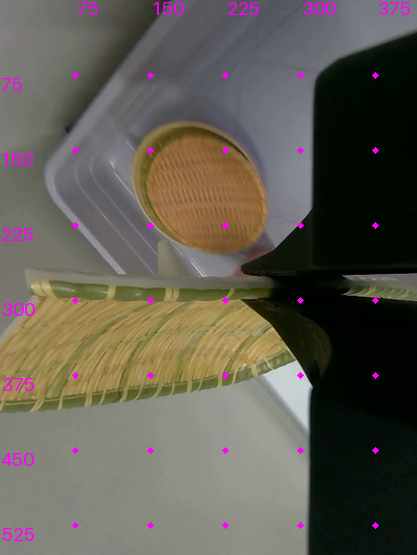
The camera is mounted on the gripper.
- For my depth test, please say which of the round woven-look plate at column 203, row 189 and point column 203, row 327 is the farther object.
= round woven-look plate at column 203, row 189
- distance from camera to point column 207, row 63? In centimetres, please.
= 42.5
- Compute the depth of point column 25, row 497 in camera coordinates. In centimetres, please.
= 38.6
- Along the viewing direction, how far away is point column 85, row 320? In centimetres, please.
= 14.2
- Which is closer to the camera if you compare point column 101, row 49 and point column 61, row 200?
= point column 101, row 49
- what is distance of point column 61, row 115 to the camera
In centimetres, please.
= 49.8
